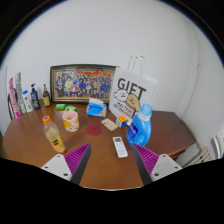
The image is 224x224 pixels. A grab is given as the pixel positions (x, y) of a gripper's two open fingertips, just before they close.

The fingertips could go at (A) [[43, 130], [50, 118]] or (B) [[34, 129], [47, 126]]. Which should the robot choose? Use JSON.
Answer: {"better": "A", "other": "finger_hits_object"}

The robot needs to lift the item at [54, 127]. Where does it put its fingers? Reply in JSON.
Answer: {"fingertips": [[41, 126], [55, 123]]}

